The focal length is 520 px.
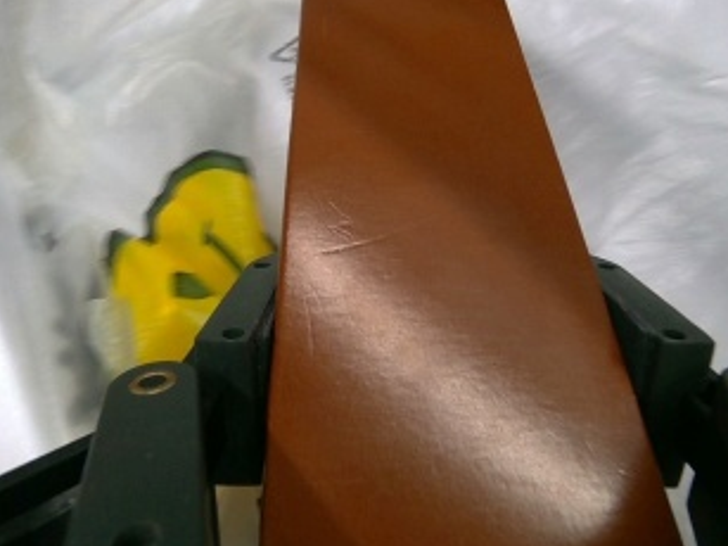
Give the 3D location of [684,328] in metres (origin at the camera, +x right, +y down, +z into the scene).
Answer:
(0.045, 0.008, 0.071)

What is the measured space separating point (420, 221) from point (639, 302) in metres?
0.04

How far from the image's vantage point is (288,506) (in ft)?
0.20

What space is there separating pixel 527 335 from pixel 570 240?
0.02m

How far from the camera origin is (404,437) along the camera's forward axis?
0.07 meters

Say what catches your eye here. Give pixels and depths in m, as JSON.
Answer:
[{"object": "glossy brown box", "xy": [439, 281], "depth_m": 0.078}]

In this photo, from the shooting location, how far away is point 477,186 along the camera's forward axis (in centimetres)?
9.0

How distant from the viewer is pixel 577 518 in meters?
0.06

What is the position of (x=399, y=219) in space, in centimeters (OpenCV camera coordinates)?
(0.6, -0.9, 8.5)

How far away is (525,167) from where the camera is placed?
0.304 feet

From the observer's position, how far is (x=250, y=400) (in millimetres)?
70

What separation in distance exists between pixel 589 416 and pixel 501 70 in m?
0.08

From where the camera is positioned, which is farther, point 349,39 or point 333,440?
point 349,39

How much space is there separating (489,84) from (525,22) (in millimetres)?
115

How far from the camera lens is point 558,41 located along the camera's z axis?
196 millimetres

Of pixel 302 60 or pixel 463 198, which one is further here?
pixel 302 60

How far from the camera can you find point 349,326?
7.4cm
